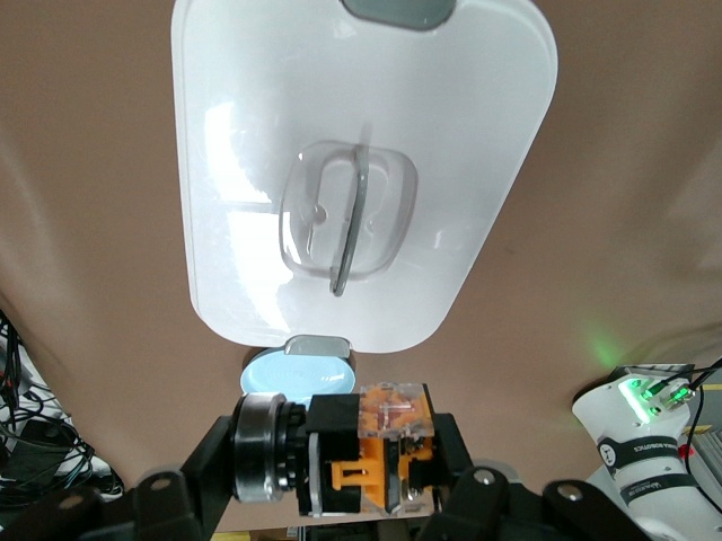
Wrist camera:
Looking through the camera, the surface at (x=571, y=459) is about 43.5in away.
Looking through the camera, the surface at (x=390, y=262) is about 14.5in away.
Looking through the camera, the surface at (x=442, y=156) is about 12.0in away.
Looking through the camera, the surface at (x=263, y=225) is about 13.1in away.
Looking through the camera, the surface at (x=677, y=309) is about 27.7in away.
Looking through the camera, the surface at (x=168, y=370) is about 27.4in away.
